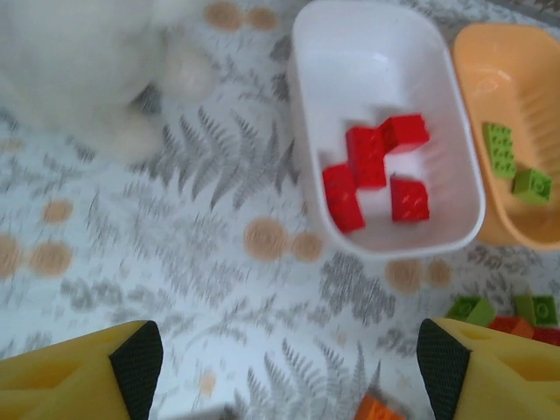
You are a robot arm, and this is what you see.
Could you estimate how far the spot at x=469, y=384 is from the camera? Approximately 2.7 inches
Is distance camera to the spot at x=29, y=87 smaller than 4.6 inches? No
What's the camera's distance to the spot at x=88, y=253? Approximately 10.9 inches
